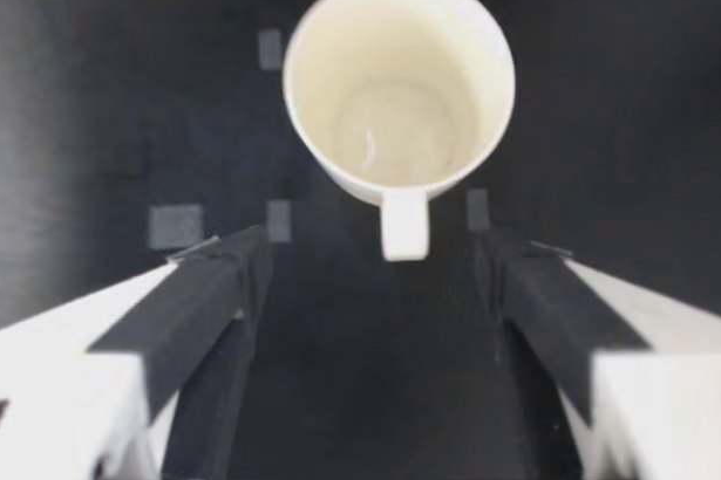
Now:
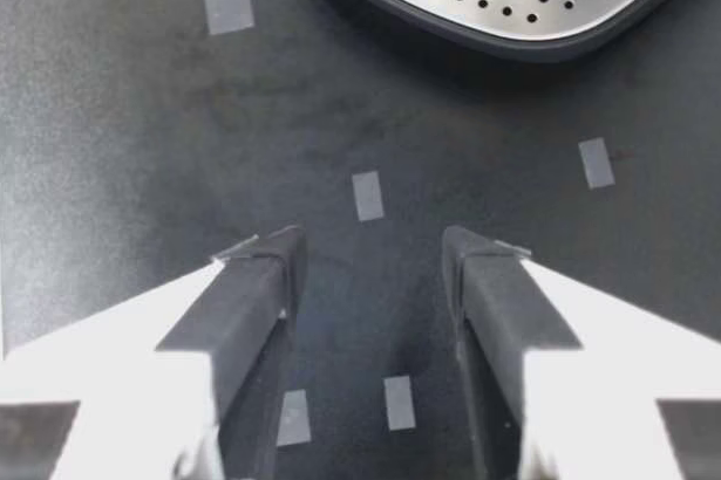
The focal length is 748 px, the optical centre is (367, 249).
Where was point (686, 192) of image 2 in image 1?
[532, 69]
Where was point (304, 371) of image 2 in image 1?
[201, 189]
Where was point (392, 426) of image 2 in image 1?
[270, 239]
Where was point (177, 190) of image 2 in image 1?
[104, 27]
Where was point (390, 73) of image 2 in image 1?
out of view
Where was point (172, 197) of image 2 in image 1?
[100, 33]
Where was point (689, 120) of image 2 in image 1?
[543, 9]
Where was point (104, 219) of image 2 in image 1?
[38, 47]
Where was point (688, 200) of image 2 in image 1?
[533, 76]
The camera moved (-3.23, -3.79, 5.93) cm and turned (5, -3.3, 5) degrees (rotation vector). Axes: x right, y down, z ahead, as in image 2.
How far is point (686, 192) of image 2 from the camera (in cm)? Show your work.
In image 1: (532, 69)
Lens distortion: small
Without the rotation = (532, 69) rotated by (-5, 3.3, -5) degrees = (561, 119)
Shift in x = 561 - 686 = -125 px
Pixels from centre = 561 - 367 = 194 px
Depth = (focal length * move right - pixels from centre * move ahead) / shift = (748 * (-3.23) - 194 * 5.93) / (-125) = (-2416.04 - 1150.42) / (-125) = -3566.46 / (-125) = 28.5 cm
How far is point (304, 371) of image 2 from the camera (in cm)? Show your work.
In image 1: (201, 189)
Lens distortion: small
Without the rotation = (201, 189) rotated by (-5, 3.3, -5) degrees = (244, 267)
Shift in y = 267 - 371 = -104 px
Pixels from centre = 267 - 249 = 18 px
Depth = (focal length * move down - pixels from centre * move ahead) / shift = (748 * (-3.79) - 18 * 5.93) / (-104) = (-2834.92 - 106.74) / (-104) = -2941.66 / (-104) = 28.3 cm
